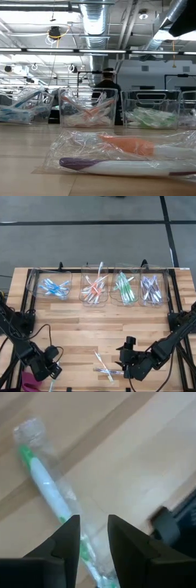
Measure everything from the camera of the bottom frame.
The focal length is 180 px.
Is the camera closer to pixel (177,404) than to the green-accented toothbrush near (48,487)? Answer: no
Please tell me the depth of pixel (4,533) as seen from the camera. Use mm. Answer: Somewhere near 132 millimetres.
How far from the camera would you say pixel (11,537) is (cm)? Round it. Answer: Estimated at 14 centimetres.
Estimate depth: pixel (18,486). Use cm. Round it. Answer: It's roughly 13 centimetres from the lens.
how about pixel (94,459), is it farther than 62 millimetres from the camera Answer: yes
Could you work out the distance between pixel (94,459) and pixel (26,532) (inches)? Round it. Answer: They're about 3 inches apart.
